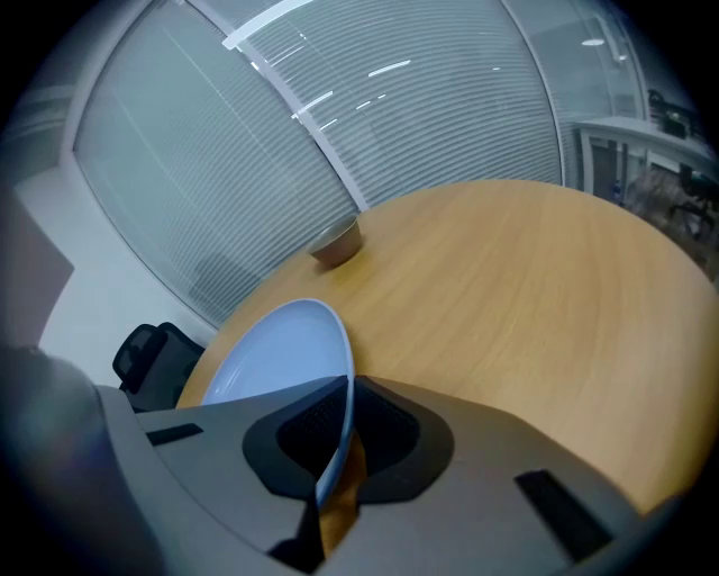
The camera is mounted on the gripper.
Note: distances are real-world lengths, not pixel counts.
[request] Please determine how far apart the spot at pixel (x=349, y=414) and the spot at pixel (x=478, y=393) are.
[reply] 80 millimetres
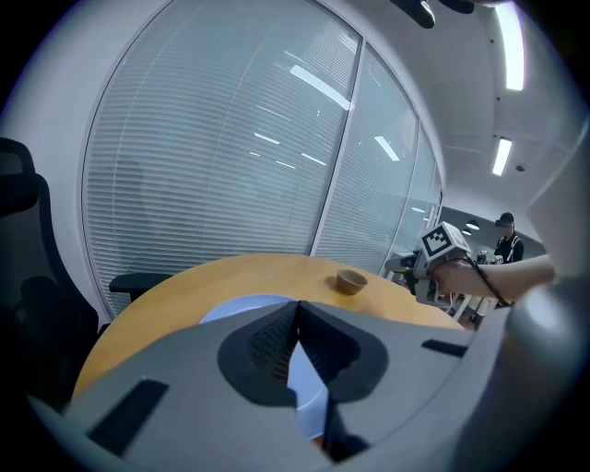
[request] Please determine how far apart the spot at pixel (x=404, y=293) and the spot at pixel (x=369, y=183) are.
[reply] 677 millimetres
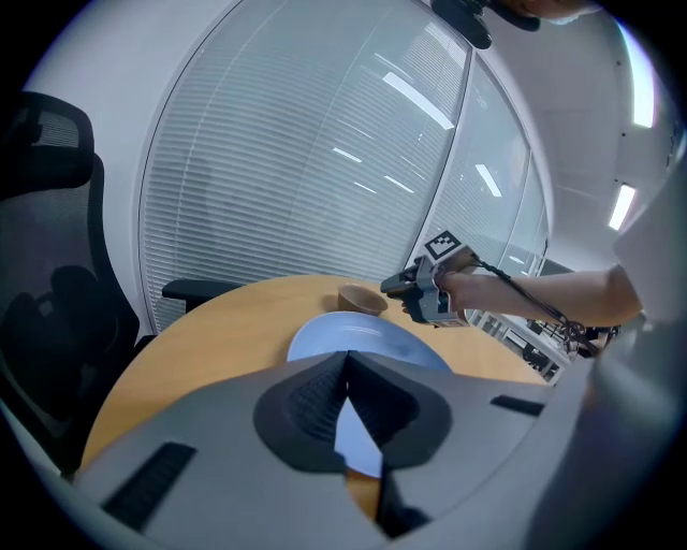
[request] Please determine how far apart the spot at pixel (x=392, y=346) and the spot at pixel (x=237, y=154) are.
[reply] 626 millimetres
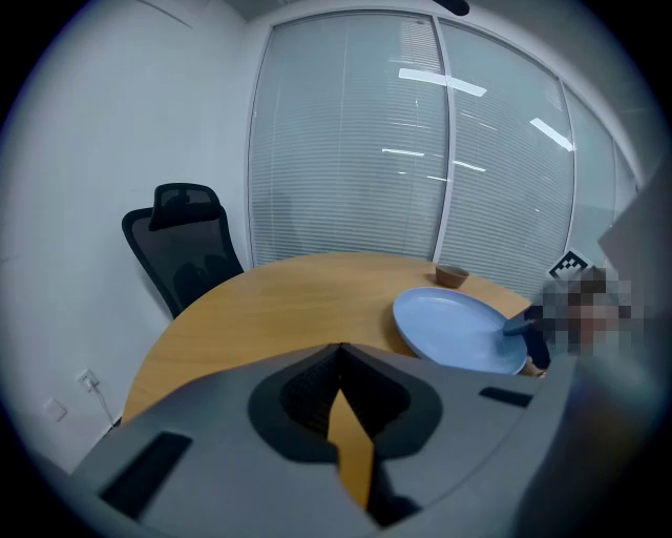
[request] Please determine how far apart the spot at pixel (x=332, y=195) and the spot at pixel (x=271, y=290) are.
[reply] 580 millimetres
